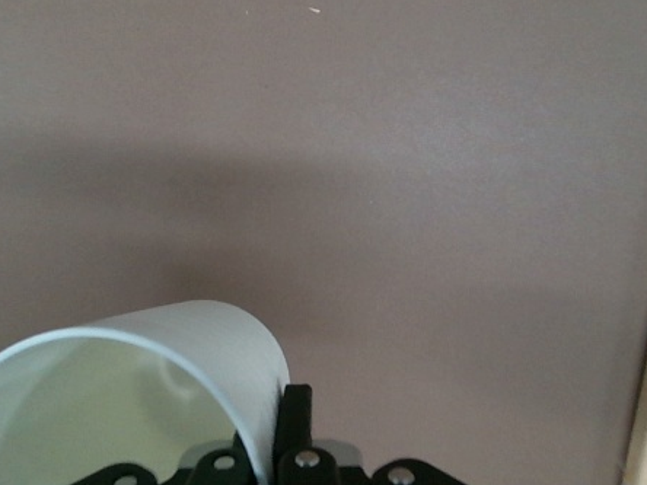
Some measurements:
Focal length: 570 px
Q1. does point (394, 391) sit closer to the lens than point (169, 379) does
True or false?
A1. false

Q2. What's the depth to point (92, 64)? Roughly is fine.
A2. about 0.32 m

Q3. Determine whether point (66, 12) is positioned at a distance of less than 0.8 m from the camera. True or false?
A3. true

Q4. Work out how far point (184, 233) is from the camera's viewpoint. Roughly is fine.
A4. about 0.34 m

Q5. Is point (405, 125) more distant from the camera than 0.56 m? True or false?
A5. false

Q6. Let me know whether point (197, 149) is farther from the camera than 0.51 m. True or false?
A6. false

